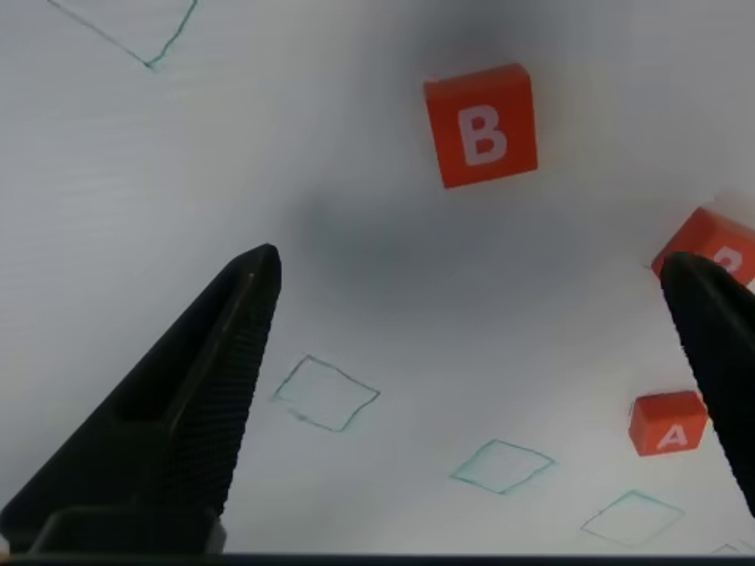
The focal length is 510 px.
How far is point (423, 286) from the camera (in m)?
0.20
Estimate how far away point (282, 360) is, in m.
0.22
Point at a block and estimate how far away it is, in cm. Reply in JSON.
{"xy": [480, 109], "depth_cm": 14.3}
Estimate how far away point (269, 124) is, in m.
0.16
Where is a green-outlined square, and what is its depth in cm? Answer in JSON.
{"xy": [505, 464], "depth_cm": 27.8}
